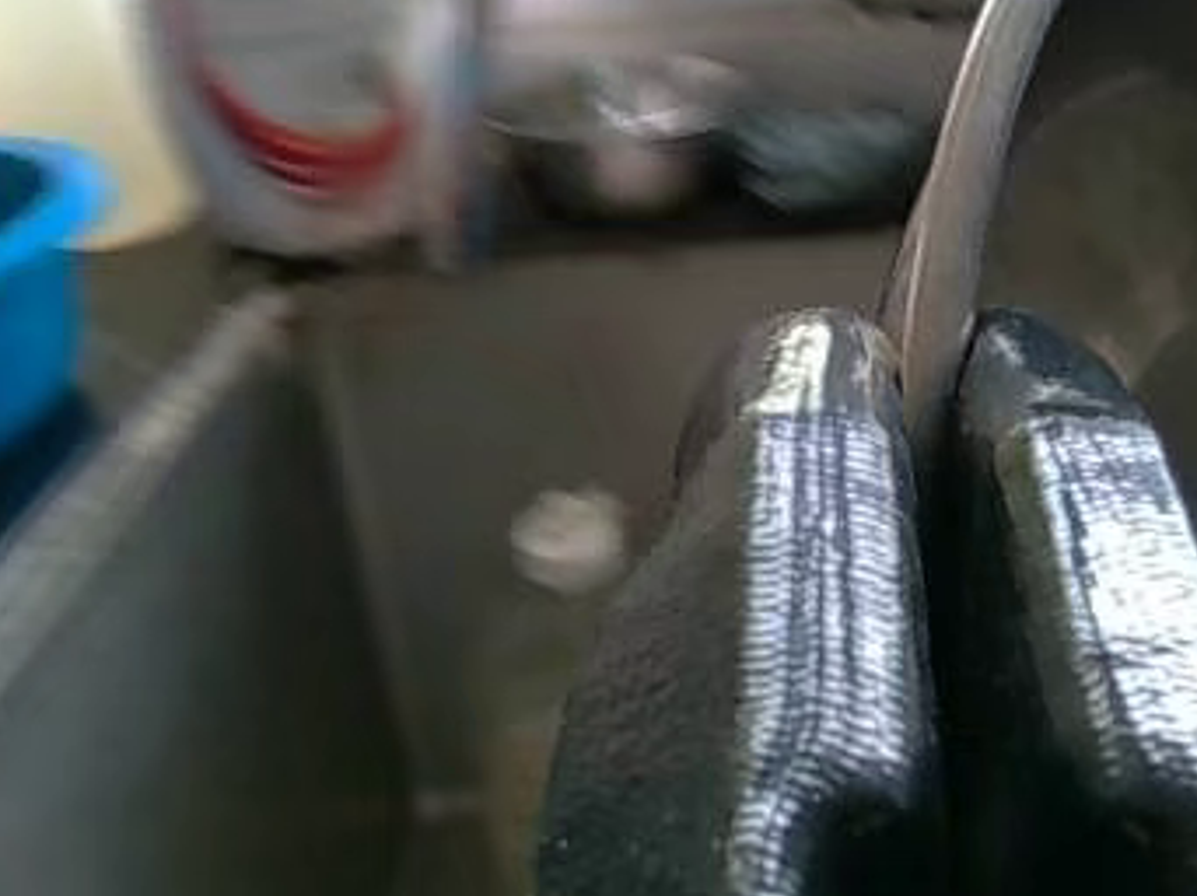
Input: how wide the smaller steel bowl located at (x=617, y=138) is?
[A] 2.8 inches
[B] 4.6 inches
Output: [A] 2.8 inches
